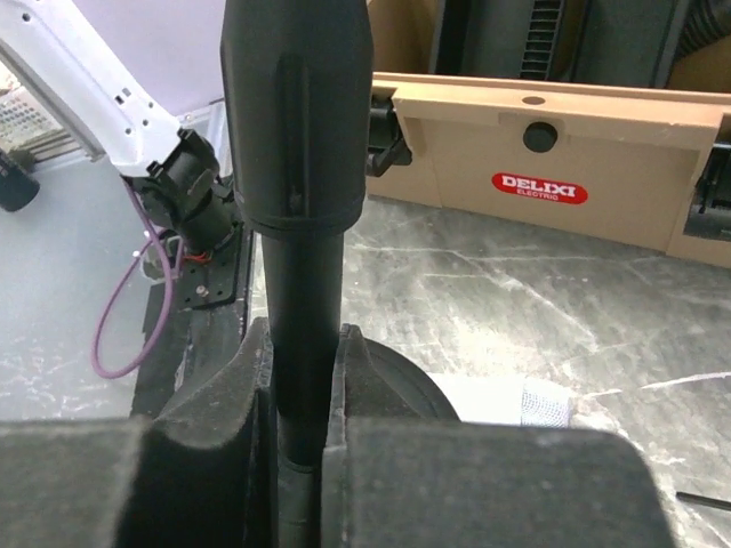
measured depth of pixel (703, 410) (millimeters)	365
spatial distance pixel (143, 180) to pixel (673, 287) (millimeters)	480
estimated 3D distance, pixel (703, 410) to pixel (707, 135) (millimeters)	196
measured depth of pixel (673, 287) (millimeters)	420
